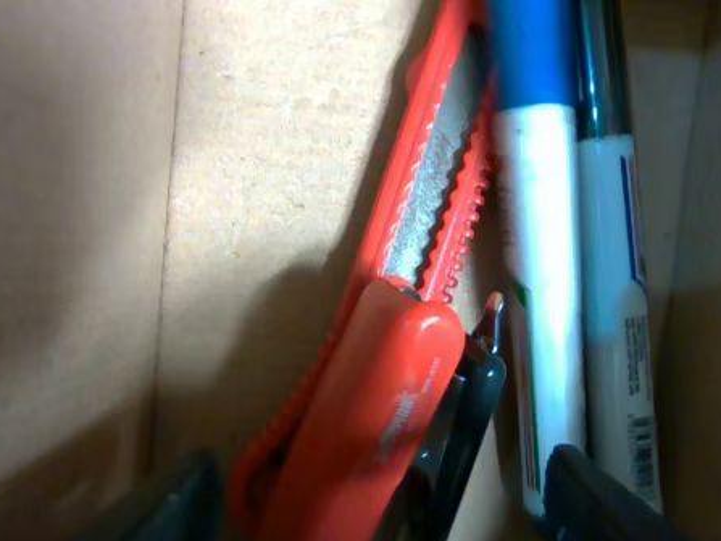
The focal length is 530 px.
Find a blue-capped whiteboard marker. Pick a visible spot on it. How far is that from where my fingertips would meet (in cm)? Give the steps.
Where the fingertips would meet: at (368, 478), depth ≈ 9.5 cm
Blue-capped whiteboard marker: at (533, 23), depth ≈ 11.3 cm
Forward = object depth − fingertip depth = 11.3 − 9.5 = 1.8 cm
Right of the fingertips ≈ 3.6 cm
Down from the fingertips ≈ -9.2 cm
Distance = √(forward² + right² + down²) = √(1.8² + 3.6² + (-9.2)²) = 10.0 cm
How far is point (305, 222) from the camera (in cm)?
13.1
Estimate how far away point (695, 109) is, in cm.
13.2
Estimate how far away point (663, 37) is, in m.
0.131
